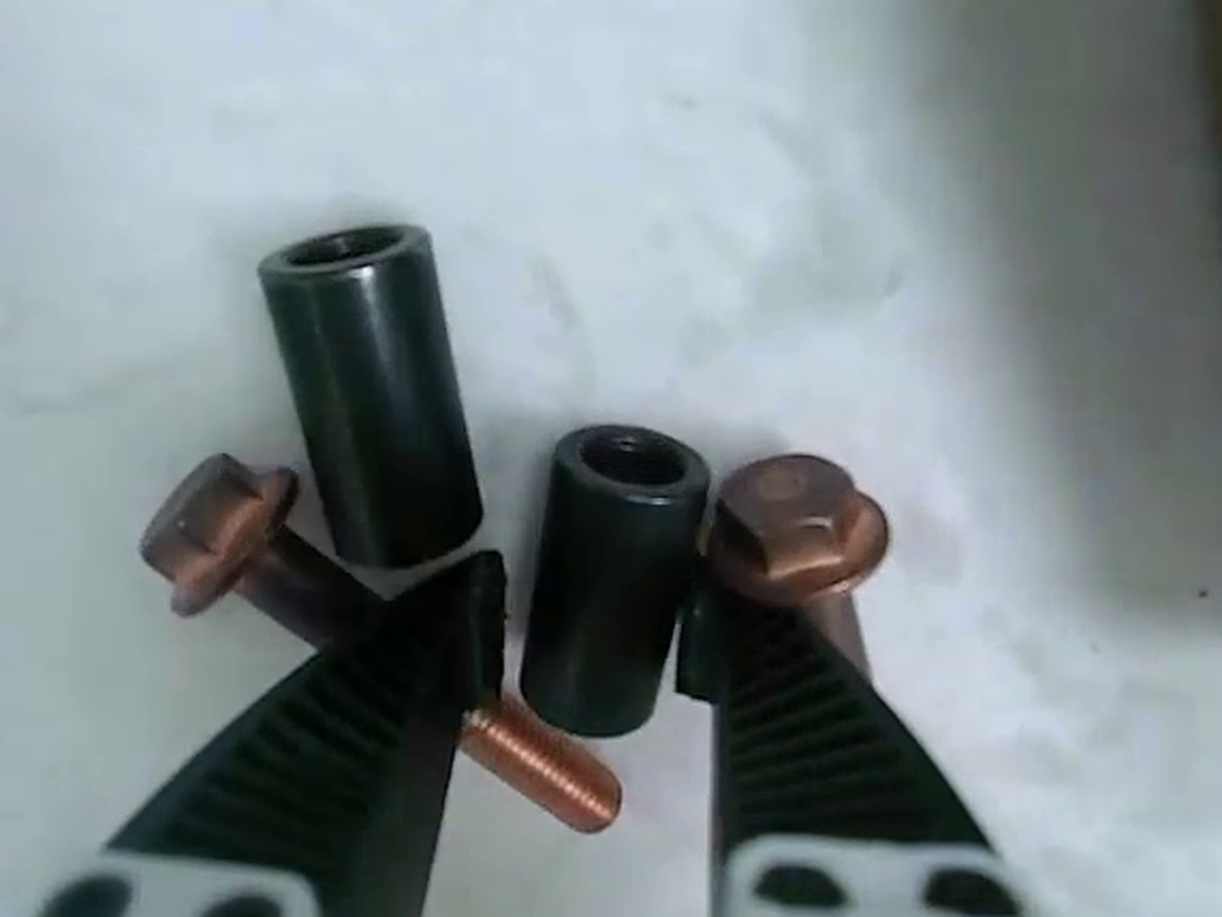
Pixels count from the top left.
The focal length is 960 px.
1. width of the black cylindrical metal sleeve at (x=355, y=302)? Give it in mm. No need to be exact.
I'd say 18 millimetres.
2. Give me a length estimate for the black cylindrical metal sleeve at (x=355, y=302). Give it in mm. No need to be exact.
Around 40 millimetres long.
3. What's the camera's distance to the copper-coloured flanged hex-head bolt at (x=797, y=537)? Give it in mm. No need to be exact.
112 millimetres.
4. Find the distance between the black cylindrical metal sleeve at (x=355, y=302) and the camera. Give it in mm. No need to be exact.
It's 103 millimetres away.
